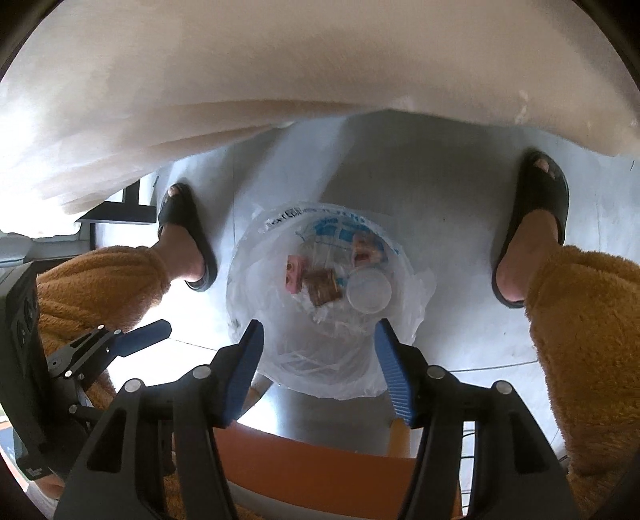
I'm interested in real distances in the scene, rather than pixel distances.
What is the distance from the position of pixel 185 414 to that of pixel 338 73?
12.7 centimetres

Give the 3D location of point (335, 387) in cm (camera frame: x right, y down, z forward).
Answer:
(2.5, 15.6, 28.9)

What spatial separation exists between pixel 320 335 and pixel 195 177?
0.473m

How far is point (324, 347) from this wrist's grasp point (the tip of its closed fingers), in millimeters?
288

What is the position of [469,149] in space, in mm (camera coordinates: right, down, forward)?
(262, -200, 330)

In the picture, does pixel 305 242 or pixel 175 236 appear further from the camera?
pixel 175 236

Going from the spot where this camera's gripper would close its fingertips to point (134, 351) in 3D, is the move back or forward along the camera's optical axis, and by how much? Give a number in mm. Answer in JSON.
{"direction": "forward", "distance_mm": 23}

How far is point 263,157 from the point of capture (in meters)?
0.461

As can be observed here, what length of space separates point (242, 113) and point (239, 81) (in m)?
0.029

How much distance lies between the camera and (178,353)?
60.5 cm

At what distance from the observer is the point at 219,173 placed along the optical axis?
1.648ft

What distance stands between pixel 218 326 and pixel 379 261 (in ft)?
1.306

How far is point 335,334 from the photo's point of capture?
0.411 meters

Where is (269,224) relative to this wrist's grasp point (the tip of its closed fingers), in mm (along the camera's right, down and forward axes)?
(-58, -87, 164)

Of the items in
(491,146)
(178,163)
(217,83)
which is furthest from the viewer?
(178,163)

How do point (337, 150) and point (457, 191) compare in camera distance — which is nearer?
point (457, 191)

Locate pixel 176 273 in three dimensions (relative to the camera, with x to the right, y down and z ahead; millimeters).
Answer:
(-275, 16, 429)

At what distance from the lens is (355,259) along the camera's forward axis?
1.302ft

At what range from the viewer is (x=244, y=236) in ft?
1.011

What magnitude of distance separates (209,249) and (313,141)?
324mm

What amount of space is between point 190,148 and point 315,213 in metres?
0.180

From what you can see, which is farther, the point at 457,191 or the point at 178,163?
the point at 178,163

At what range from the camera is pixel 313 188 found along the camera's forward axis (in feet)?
1.416

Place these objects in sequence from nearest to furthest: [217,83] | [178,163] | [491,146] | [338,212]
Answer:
1. [217,83]
2. [338,212]
3. [491,146]
4. [178,163]

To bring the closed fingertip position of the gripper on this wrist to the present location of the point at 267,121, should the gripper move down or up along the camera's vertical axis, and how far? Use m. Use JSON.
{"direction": "up", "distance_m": 0.114}

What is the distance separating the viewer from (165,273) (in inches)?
14.44

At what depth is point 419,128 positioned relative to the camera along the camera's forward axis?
0.355 m
